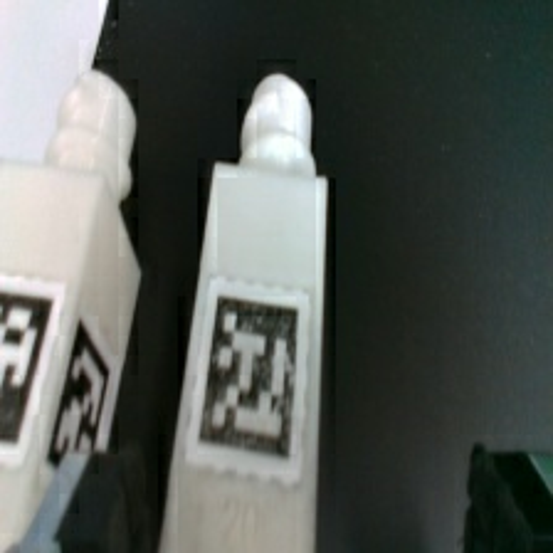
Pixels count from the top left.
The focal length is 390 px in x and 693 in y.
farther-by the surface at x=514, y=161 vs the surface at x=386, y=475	3.3cm
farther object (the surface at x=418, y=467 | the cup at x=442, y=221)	no cup in view
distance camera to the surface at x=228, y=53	15.9cm
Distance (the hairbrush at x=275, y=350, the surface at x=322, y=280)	can't see any hairbrush
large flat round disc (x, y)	not in the image
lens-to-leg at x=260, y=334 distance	8.8cm
